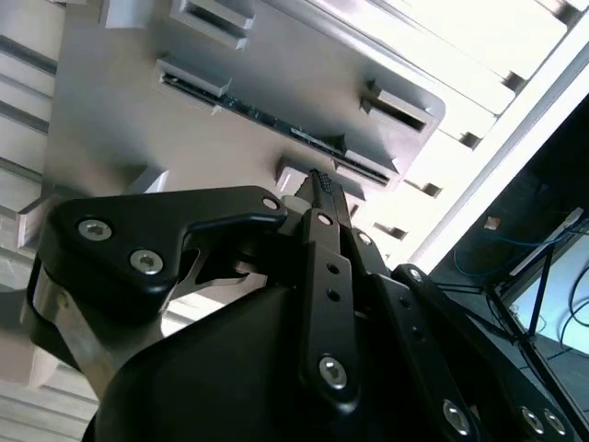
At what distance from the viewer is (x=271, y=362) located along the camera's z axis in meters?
0.071

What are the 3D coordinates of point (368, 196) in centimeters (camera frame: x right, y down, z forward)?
(5.0, -1.4, 24.2)

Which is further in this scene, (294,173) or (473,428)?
(294,173)

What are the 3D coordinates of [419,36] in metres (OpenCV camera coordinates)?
(0.069, -0.100, 0.199)

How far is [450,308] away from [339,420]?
0.206 feet

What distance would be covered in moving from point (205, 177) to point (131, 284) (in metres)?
0.175

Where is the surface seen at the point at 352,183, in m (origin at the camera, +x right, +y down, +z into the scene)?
(0.038, -0.022, 0.236)

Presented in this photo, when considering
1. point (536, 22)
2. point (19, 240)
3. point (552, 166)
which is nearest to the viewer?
point (536, 22)

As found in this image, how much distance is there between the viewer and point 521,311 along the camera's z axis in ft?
3.928

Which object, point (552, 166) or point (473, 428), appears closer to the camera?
point (473, 428)

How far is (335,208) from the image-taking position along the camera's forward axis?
146 millimetres

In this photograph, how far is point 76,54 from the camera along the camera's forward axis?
205 mm

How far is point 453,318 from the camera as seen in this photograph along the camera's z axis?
10.6cm

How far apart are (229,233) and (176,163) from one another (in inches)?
5.81

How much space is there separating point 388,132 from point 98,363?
196 mm

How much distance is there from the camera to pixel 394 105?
0.190 meters

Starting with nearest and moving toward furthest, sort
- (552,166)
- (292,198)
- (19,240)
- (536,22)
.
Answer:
(292,198) → (536,22) → (19,240) → (552,166)

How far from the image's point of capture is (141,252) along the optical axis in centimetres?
7.7

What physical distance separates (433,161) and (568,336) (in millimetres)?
1440

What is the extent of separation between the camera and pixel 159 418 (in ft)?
0.174

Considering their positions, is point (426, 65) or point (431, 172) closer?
point (426, 65)

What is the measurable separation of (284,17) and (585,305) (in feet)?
4.792

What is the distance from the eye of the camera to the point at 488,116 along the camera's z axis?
22.1 cm
